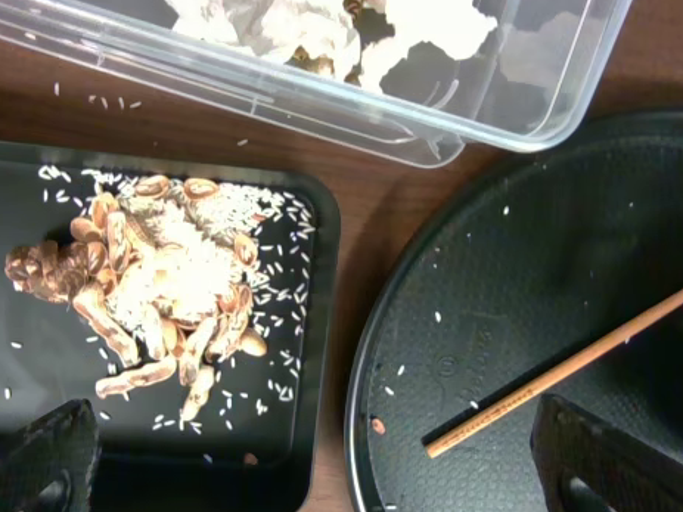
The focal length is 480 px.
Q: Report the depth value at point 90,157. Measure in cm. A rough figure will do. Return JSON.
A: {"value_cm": 24}
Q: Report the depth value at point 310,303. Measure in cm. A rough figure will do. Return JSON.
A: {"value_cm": 28}
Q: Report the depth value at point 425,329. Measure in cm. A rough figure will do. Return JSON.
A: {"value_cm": 29}
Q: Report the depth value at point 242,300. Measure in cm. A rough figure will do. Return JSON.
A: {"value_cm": 27}
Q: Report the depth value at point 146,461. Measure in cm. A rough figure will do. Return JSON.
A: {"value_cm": 28}
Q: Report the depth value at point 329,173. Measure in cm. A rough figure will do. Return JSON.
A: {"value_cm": 27}
